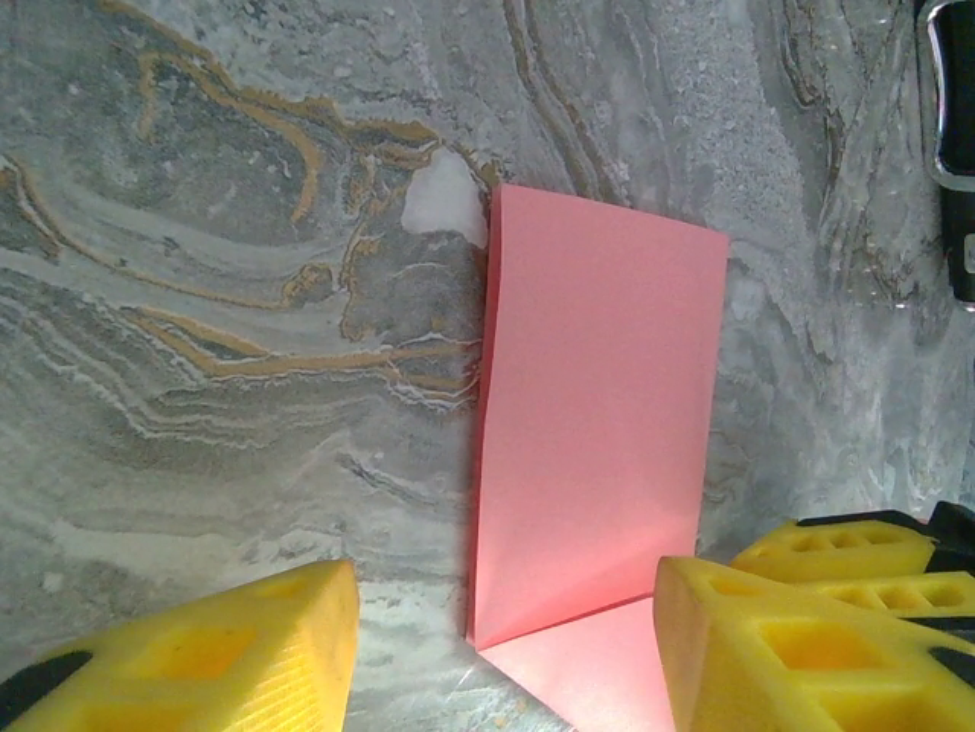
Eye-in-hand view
Estimate the left/right move needed to align the gripper with the paper at pixel (594, 412).
1: right by 0.9 inches
2: left by 0.9 inches
1
How far off is the paper at pixel (594, 412) from whoever took this picture?
1: 6.2 inches
2: 12.4 inches
1
